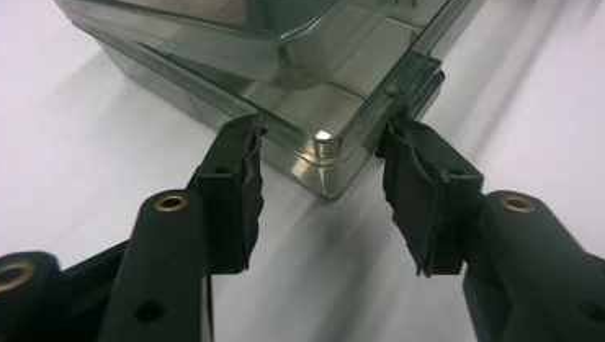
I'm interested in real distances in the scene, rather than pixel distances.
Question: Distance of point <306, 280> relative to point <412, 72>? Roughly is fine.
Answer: 72 mm.

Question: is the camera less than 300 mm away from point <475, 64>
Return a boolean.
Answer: True

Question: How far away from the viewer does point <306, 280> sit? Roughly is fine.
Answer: 114 mm.

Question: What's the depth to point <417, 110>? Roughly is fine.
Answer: 103 mm.

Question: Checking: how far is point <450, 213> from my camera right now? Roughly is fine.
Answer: 75 mm.

